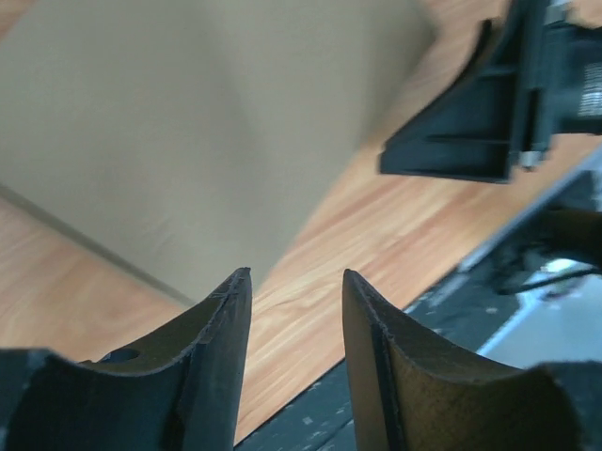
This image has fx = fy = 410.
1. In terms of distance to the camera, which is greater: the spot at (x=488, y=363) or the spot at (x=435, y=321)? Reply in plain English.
The spot at (x=435, y=321) is deeper.
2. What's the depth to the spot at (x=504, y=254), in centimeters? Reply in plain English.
Roughly 47 cm.
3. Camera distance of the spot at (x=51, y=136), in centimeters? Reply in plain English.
Roughly 25 cm from the viewpoint.
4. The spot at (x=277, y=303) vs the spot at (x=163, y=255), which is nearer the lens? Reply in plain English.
The spot at (x=163, y=255) is closer to the camera.
